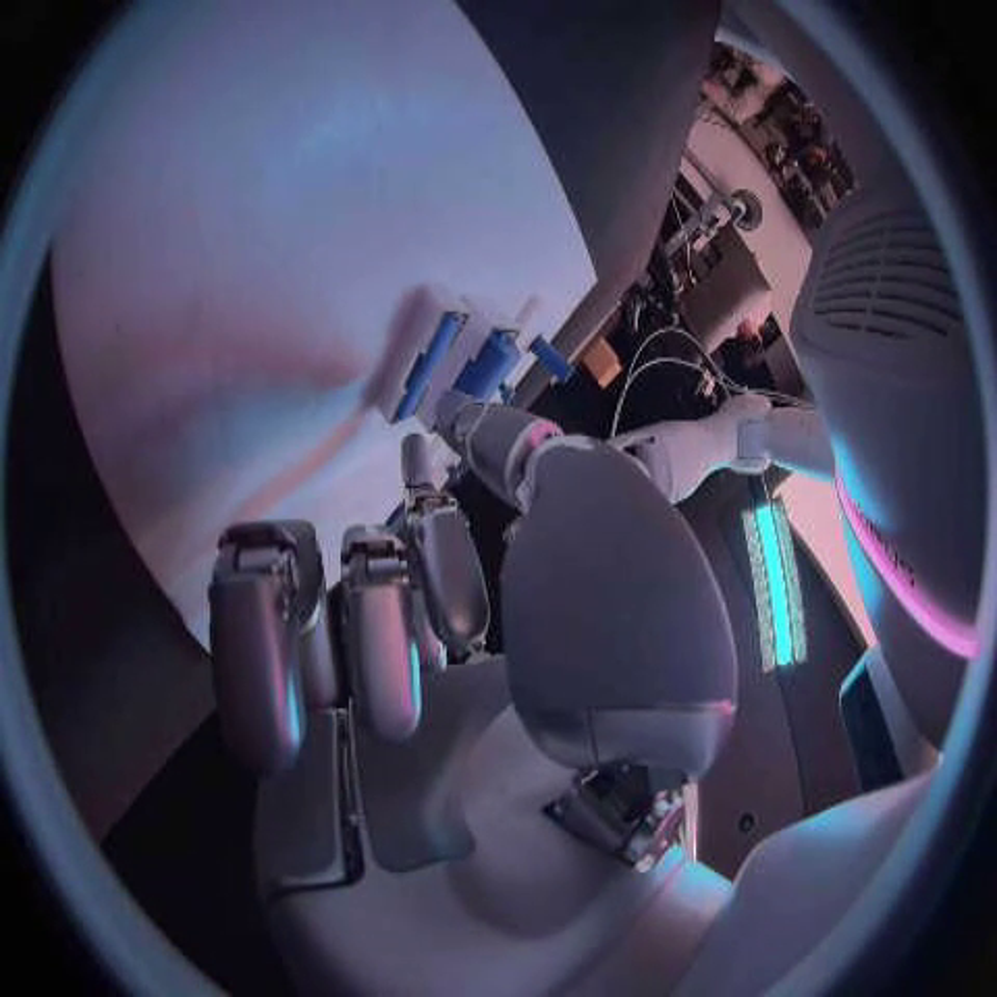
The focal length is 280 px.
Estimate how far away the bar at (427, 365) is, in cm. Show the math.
Real size ≈ 4.9 cm
Endpoints: (398, 420), (456, 312)
Size in pixels = √((456 − 398)² + (420 − 312)²) = 123 px
Distance = focal length × real size / size in pixels = 280 × 4.9 / 123 = 11.2 cm
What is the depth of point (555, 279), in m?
0.19
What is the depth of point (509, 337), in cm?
14.4
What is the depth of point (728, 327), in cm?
103.8
